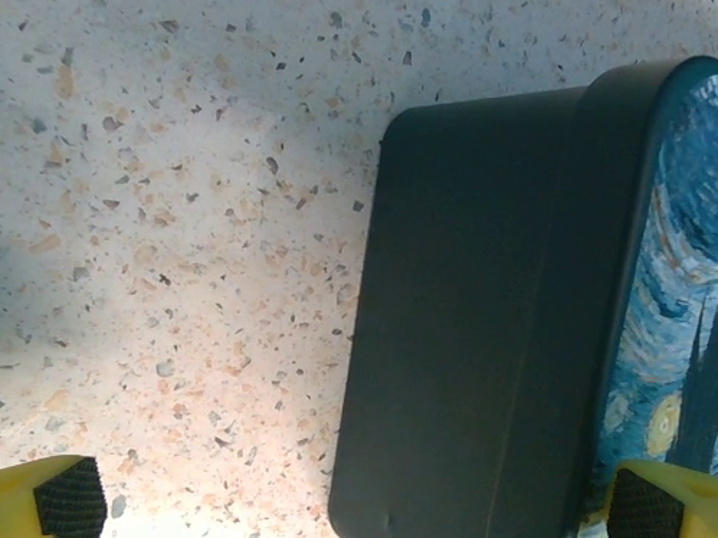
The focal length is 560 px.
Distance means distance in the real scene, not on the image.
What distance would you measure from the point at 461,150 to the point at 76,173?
0.079 m

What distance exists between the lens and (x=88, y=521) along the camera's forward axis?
0.289 feet

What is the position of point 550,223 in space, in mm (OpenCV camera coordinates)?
(33, -8, 97)

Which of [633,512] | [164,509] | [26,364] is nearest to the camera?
[633,512]

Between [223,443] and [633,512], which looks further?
[223,443]

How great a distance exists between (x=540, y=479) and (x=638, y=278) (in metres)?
0.037

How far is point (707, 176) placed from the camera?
0.091 metres

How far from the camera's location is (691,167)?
0.089 m

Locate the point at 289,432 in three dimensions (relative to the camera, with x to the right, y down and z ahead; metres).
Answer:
(-0.018, 0.043, 0.146)

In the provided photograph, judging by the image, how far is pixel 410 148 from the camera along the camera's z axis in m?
0.135

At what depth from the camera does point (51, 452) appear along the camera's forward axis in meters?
0.116

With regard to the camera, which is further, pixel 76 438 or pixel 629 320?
pixel 76 438

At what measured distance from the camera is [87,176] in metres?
0.111

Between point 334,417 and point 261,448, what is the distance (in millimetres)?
22

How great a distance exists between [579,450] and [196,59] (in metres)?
0.105

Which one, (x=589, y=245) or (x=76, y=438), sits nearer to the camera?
(x=589, y=245)

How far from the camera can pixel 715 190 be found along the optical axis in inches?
3.66

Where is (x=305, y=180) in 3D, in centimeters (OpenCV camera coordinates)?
(-1.3, -2.1, 13.7)

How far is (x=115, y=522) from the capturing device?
125 millimetres

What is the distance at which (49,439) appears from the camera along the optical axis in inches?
4.54

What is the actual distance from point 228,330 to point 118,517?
0.050 metres

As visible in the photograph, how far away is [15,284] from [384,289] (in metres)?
0.081

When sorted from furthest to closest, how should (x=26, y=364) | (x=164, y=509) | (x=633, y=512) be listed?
(x=164, y=509) > (x=26, y=364) > (x=633, y=512)
